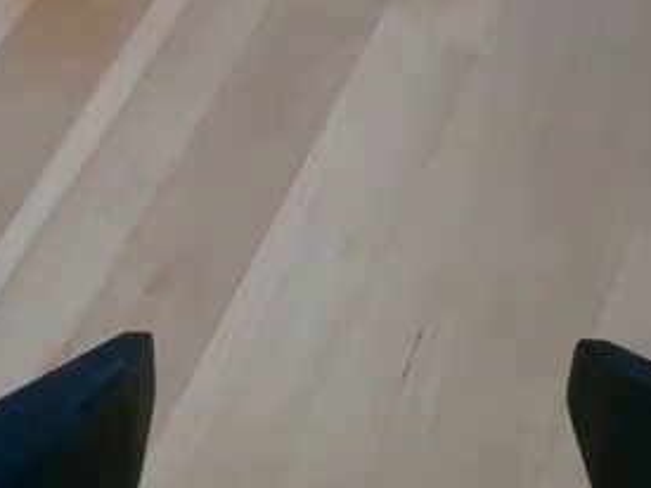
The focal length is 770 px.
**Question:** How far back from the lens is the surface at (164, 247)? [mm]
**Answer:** 311

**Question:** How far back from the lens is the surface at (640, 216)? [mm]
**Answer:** 339

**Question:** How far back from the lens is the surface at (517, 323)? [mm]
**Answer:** 319

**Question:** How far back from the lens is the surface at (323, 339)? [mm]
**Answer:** 308

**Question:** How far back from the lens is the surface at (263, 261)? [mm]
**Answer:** 314

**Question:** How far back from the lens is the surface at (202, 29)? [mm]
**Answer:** 340

